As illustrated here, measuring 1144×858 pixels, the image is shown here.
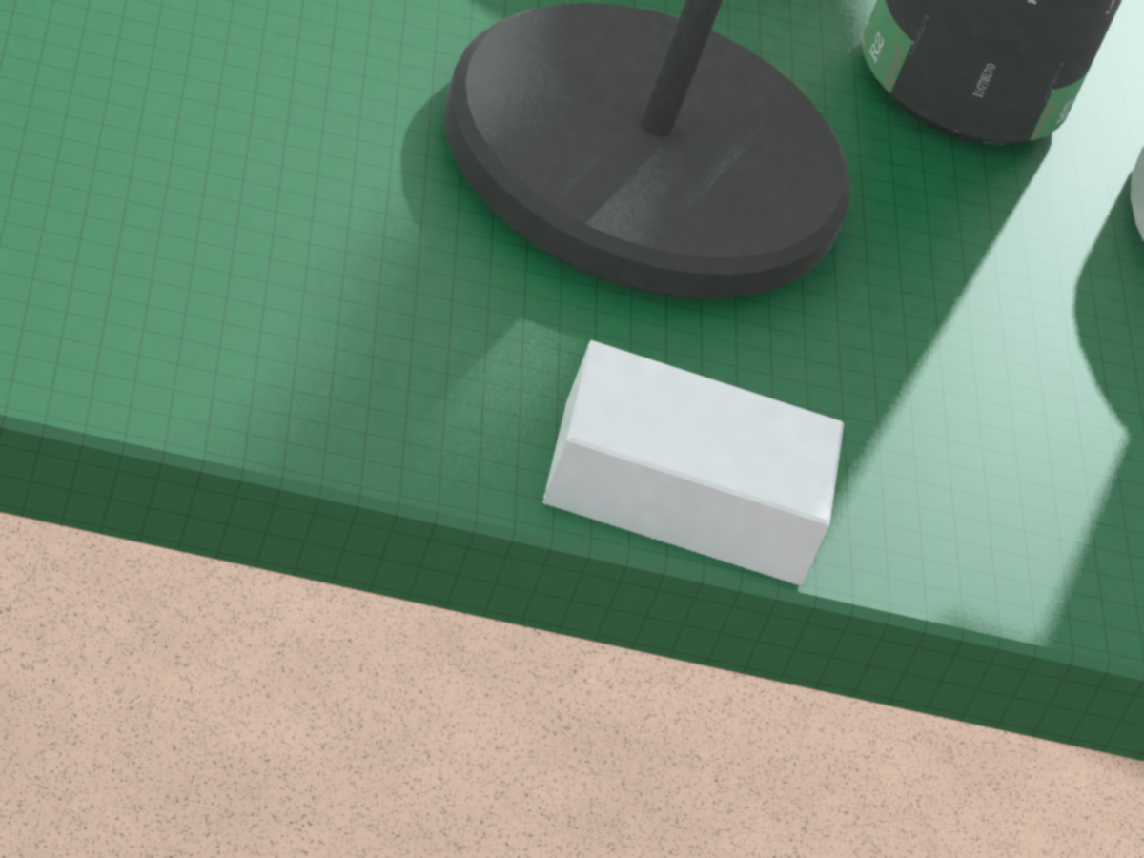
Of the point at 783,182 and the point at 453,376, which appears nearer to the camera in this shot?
the point at 453,376

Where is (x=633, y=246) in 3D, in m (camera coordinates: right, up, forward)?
(0.015, 0.046, 0.909)

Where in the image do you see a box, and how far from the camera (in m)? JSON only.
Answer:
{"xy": [695, 463], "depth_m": 0.842}

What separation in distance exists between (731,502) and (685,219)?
0.108 metres

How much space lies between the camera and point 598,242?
90.9cm

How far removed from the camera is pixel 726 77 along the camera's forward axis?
97.3cm

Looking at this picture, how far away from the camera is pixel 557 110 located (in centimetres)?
94.1

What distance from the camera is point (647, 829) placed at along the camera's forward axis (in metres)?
2.103

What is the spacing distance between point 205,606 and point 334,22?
1196 mm

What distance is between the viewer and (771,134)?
0.960 m

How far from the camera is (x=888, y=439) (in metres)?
0.903

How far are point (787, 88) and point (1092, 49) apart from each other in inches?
3.41

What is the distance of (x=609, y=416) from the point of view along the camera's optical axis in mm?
845

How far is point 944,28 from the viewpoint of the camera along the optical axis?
98.4cm

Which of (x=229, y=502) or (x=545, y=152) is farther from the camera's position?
(x=545, y=152)

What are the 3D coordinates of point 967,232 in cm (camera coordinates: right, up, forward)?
(10.6, 5.3, 97.7)

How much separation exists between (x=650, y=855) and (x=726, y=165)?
1.186 meters

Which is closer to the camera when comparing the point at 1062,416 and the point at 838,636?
the point at 838,636
